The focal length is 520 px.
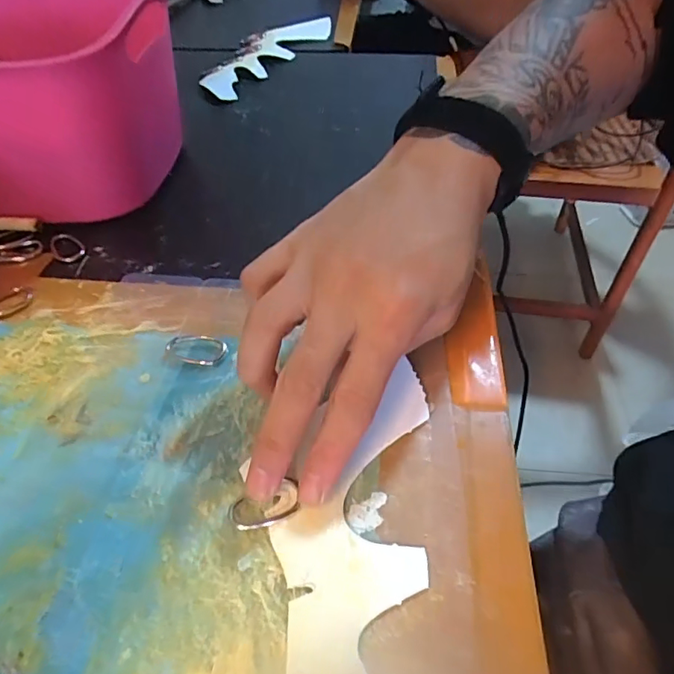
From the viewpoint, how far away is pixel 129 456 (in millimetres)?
254

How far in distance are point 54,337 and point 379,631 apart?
238 millimetres

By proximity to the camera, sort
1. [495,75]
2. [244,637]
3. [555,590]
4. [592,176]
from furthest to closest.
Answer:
[592,176] → [555,590] → [495,75] → [244,637]

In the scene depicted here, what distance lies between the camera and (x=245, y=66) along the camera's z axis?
0.59 metres

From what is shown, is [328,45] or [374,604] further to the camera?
[328,45]

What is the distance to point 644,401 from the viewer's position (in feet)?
3.90

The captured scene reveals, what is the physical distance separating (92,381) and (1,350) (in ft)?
0.22

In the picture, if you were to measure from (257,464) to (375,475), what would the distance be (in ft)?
0.19

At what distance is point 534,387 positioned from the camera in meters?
1.22

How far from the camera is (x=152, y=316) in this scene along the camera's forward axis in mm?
314

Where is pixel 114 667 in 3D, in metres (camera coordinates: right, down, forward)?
(-0.083, 0.122, 0.196)

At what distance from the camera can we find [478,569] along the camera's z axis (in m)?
0.22

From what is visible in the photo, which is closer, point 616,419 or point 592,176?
point 592,176

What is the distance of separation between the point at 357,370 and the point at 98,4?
40.1 centimetres

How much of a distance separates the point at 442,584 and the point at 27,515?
18.4 centimetres

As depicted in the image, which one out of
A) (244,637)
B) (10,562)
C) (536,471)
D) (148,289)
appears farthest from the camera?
(536,471)

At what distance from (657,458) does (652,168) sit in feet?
2.46

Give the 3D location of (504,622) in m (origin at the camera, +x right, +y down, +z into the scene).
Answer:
(0.064, 0.109, 0.204)

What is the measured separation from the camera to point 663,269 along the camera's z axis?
1407 millimetres

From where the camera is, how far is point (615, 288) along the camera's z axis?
1052 millimetres

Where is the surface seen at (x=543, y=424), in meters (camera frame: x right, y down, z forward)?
(0.454, 0.191, 1.154)

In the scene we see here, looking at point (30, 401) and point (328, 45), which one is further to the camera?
point (328, 45)

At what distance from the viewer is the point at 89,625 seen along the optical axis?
0.676ft
